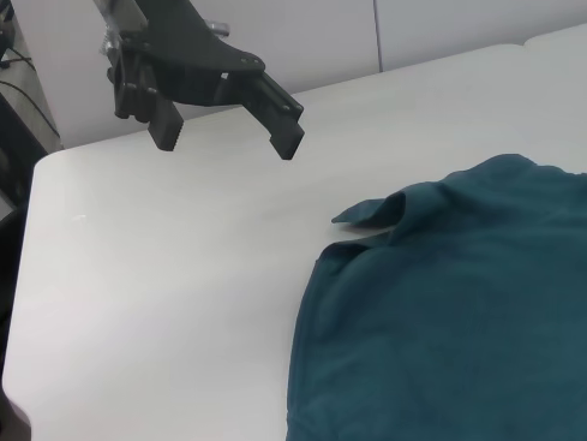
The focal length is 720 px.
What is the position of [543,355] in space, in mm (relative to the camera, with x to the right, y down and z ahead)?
(155, 83, 452)

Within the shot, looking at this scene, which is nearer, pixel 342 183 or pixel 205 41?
pixel 205 41

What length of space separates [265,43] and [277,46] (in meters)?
0.014

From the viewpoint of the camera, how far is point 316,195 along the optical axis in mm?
661

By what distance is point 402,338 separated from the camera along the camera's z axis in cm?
48.5

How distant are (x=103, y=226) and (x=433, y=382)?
0.360 m

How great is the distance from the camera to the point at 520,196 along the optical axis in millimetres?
589

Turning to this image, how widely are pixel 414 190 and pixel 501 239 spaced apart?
7.6cm

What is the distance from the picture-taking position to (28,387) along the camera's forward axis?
20.15 inches

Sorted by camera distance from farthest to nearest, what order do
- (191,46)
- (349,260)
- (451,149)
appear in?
1. (451,149)
2. (349,260)
3. (191,46)

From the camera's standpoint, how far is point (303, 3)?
81.6cm

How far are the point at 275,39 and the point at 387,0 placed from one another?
0.446ft

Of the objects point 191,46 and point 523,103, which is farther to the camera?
point 523,103

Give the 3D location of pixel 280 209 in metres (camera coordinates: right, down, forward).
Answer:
(-0.012, -0.010, 0.651)

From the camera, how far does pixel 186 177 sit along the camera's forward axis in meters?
0.732

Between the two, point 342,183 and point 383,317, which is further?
point 342,183

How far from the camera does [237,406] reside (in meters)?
0.463

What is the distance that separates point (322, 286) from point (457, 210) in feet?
0.430

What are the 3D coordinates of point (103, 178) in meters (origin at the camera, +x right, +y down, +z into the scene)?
(-0.196, -0.044, 0.759)

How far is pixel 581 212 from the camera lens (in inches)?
22.12

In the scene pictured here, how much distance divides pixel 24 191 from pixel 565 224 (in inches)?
56.76

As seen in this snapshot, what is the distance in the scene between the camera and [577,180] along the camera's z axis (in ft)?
1.943

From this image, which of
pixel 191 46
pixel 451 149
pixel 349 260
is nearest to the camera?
pixel 191 46
